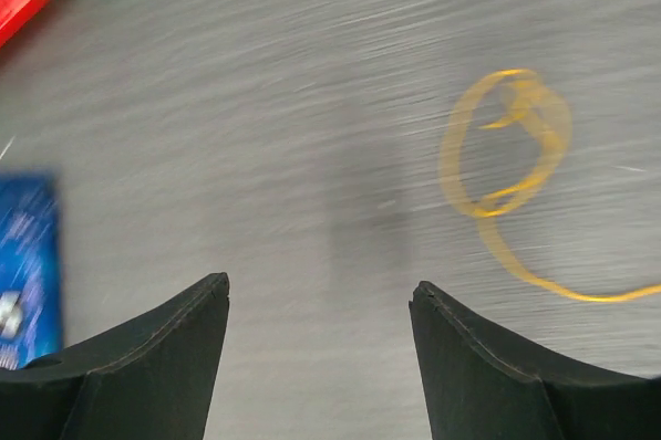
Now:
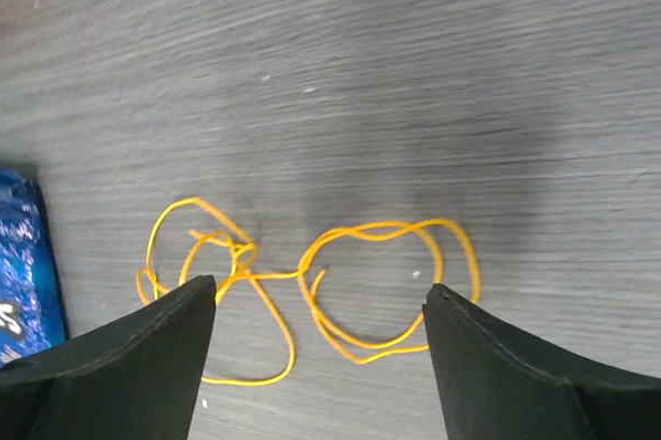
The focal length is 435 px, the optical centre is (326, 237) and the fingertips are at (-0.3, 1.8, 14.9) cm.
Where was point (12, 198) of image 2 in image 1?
[29, 202]
